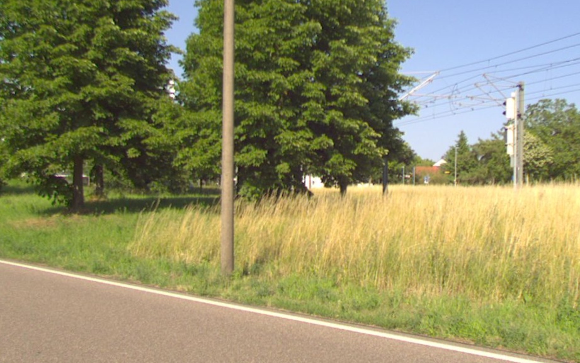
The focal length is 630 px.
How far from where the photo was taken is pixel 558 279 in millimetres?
7552

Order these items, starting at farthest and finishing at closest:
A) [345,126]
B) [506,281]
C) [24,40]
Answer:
[24,40] → [345,126] → [506,281]

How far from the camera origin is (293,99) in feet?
62.2

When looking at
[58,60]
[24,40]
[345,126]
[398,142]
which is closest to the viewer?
[345,126]

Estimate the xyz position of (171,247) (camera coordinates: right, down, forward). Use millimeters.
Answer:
(-2470, 1336, 13145)

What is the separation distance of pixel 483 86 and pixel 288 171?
21.4m

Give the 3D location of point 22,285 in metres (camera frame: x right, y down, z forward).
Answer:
(-4.23, 1.60, 9.97)

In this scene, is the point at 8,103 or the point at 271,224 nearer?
the point at 271,224

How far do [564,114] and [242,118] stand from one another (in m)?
63.9

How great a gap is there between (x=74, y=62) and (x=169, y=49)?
149 inches

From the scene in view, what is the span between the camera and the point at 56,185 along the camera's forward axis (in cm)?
2097

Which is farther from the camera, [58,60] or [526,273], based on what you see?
[58,60]

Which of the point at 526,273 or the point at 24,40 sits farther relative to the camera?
the point at 24,40

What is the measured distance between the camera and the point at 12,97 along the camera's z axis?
21.8 meters

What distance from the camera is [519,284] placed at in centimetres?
748

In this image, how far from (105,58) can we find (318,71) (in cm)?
766

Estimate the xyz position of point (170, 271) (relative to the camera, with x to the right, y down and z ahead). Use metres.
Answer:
(-2.09, 1.54, 11.05)

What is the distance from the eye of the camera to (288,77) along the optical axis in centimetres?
2102

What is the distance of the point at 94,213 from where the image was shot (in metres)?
22.5

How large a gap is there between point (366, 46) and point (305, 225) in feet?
31.3

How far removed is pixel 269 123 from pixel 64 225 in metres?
7.63

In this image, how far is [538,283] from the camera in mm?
7466

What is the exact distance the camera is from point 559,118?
73.5 meters
